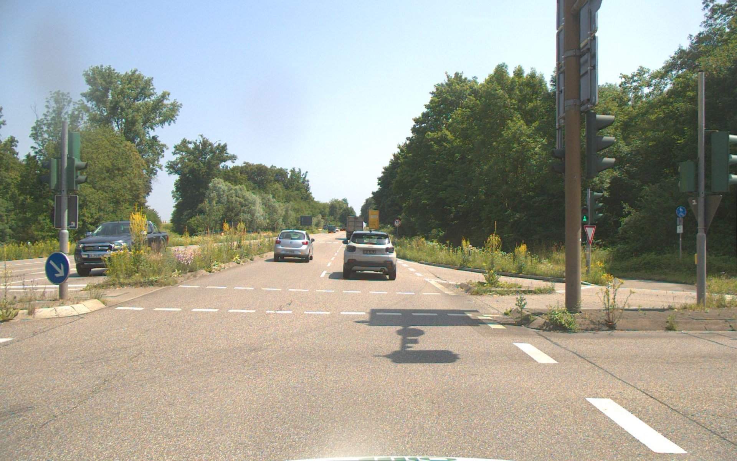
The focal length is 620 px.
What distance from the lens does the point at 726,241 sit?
1043 inches

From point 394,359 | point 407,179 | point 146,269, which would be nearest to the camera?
point 394,359

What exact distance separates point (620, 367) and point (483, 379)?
1.89 metres

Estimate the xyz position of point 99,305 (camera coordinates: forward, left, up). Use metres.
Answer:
(11.70, 5.18, -1.41)

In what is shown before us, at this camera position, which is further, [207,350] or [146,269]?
[146,269]

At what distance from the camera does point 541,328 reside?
10.4m

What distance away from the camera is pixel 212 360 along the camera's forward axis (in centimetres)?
746

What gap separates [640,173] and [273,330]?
3472 cm

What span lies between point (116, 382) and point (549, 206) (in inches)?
1302

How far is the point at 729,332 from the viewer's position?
10.2 meters

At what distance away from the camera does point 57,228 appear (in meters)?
64.4

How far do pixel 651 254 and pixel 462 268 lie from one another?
8.37m

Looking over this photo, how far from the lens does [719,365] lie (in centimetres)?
752

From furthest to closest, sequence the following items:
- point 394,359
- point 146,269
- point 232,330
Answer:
1. point 146,269
2. point 232,330
3. point 394,359

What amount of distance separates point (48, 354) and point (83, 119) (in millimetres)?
69509

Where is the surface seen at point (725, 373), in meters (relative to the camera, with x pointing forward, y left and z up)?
(7.15, -4.05, -1.61)

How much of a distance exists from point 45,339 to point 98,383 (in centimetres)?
303

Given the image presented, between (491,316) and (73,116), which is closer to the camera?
(491,316)

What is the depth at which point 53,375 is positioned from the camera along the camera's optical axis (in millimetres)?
6552

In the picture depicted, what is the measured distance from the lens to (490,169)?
38.8 meters

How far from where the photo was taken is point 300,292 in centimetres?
1585

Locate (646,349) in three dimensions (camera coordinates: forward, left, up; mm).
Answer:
(8697, -3820, -1636)
